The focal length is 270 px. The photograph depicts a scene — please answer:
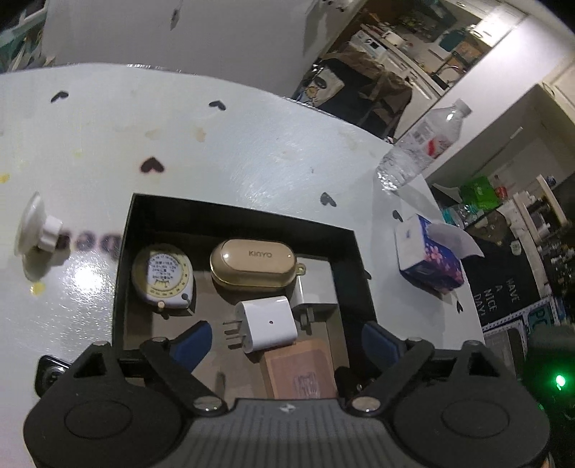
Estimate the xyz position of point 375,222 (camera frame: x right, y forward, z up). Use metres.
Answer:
(0.135, 0.393, 0.062)

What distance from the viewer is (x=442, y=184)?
1569 millimetres

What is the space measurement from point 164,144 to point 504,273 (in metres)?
1.600

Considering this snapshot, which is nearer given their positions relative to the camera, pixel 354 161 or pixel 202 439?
pixel 202 439

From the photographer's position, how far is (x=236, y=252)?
8.20 inches

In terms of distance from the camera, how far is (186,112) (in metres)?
0.312

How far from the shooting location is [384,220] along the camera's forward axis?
40.8cm

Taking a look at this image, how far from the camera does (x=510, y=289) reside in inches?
41.76

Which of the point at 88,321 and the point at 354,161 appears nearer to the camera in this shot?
the point at 88,321

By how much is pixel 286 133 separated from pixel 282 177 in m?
0.107

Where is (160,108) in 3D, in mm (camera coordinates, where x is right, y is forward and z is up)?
(-173, 293, 211)

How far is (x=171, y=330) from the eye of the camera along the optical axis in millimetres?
195

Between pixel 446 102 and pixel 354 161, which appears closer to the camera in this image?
pixel 354 161

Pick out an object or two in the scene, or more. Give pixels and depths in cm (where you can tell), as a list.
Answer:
- black open box [237, 212]: 20.0 cm
- round tape measure [164, 281]: 19.2 cm
- tissue box [427, 259]: 33.0 cm
- clear hook [300, 367]
- white plug charger [267, 324]: 20.8 cm
- grey charger [316, 284]: 24.9 cm

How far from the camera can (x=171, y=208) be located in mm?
181

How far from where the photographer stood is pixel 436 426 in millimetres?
47

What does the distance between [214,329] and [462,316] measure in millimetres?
438

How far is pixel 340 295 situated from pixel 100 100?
0.399 metres
